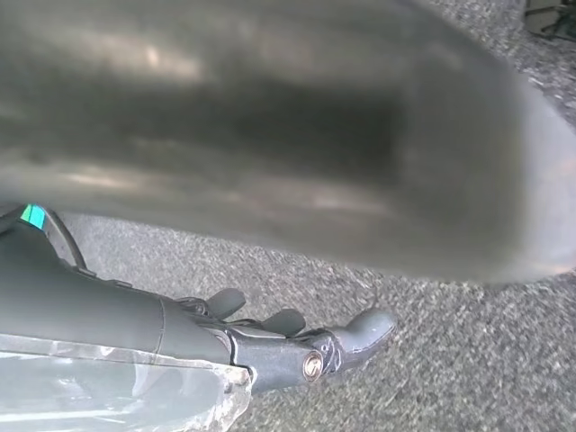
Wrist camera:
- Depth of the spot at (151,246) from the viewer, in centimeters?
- 145 cm.
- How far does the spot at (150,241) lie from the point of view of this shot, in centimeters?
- 145 cm.
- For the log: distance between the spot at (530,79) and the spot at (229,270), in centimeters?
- 79 cm.
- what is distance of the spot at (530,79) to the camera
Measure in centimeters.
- 53 cm.
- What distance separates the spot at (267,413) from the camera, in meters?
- 0.88 m.
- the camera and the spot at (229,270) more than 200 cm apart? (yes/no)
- No.
